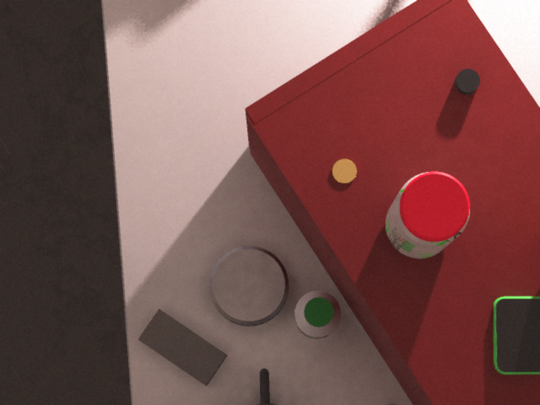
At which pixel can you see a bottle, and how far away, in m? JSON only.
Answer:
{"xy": [317, 315], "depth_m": 1.482}

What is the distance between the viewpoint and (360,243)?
1.383 m

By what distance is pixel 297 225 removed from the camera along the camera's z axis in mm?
1589

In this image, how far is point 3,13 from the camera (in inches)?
91.67

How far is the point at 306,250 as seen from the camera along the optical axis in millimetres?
1592

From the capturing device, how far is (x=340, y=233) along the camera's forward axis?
1384 millimetres

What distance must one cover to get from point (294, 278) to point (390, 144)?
253mm

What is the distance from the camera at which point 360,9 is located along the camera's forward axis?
162.8cm

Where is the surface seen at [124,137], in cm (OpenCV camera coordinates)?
(-16.1, -7.2, 160.9)

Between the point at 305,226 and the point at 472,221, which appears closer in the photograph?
the point at 472,221

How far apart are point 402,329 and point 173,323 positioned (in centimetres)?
29.2

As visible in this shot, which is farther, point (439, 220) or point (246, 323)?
point (246, 323)

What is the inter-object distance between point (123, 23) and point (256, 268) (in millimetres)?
318

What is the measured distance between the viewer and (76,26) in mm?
2325

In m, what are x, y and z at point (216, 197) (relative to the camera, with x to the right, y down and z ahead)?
(-0.059, -0.006, 1.600)

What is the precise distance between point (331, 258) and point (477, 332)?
170 mm

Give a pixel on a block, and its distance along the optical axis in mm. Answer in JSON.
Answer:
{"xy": [182, 347], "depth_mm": 1551}

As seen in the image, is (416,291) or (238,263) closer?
(416,291)

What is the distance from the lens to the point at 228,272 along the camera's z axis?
1.554 m
